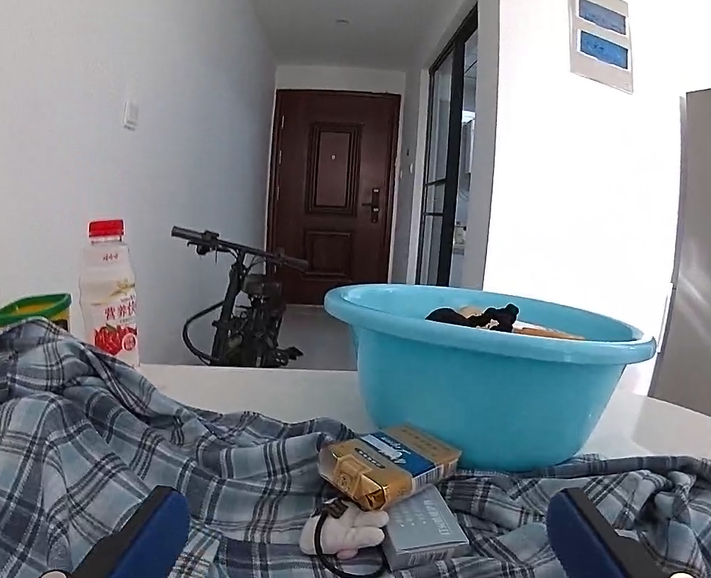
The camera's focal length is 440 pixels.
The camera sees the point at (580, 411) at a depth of 0.28 m.
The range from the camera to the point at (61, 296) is 0.55 m.
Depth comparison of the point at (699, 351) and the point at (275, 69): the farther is the point at (275, 69).
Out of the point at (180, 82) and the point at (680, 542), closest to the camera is the point at (680, 542).
